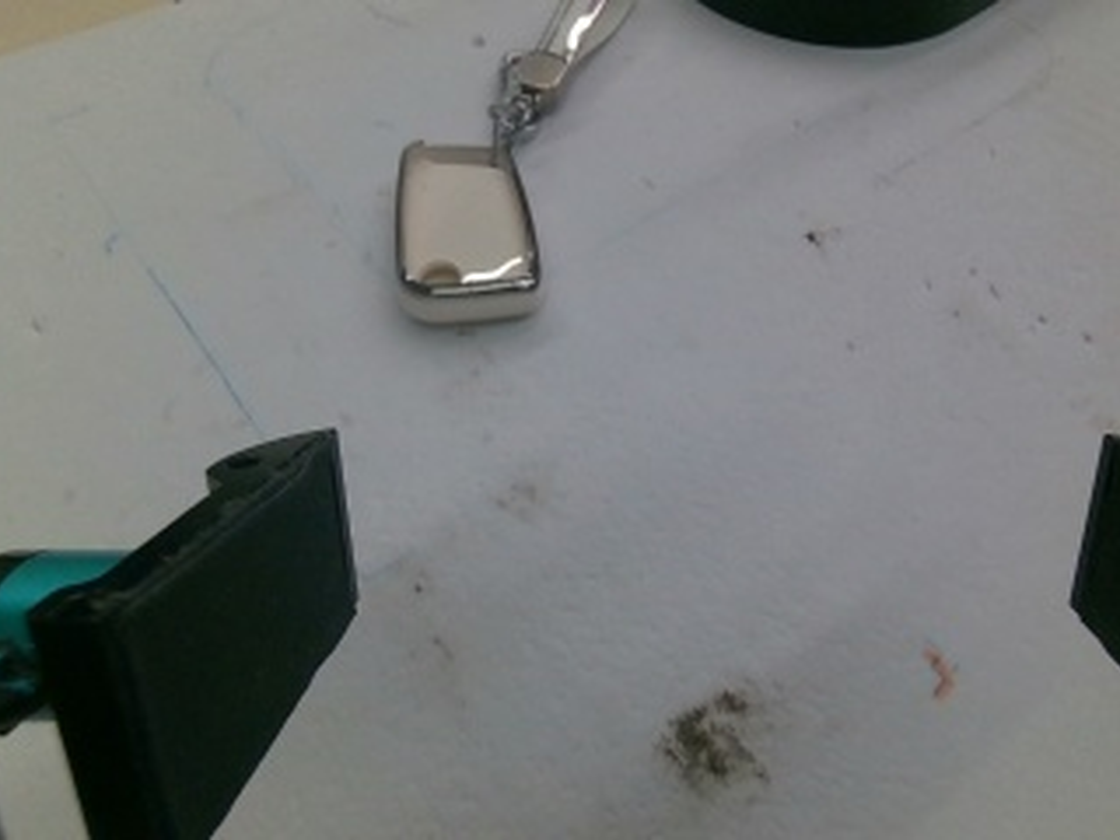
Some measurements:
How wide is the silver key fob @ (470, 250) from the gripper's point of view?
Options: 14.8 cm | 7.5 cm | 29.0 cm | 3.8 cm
3.8 cm

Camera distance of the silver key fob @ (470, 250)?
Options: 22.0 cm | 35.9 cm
22.0 cm

